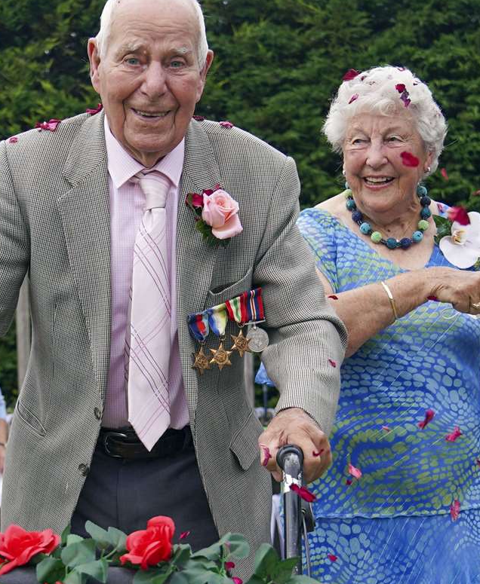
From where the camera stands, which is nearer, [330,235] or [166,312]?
[166,312]

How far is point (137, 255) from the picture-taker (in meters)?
2.79

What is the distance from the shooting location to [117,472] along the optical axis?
9.20ft

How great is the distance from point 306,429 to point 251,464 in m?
0.46

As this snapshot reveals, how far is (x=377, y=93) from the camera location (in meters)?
3.57

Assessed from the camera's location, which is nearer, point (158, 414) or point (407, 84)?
point (158, 414)

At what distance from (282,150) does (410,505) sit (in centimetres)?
676

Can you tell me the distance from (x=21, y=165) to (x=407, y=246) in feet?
3.88

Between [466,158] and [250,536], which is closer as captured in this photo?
[250,536]

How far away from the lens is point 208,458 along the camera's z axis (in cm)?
276

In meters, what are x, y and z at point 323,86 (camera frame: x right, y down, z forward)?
(0.60, -1.49, 9.78)

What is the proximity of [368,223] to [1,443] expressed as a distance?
163 inches

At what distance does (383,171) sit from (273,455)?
1393 mm

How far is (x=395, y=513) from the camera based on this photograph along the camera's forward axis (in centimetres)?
337

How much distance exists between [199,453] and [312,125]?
279 inches

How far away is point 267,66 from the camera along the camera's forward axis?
32.1 ft

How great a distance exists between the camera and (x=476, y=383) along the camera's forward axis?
138 inches

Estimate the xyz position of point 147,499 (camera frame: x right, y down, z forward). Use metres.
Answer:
(-0.19, 0.43, 2.79)

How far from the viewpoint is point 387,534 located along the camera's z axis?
11.1 feet

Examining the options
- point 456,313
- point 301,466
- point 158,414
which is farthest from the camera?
point 456,313

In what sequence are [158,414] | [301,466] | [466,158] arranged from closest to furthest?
1. [301,466]
2. [158,414]
3. [466,158]

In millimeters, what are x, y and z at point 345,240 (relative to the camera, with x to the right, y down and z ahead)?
(279, -138, 3562)

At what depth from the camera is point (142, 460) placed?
281 centimetres
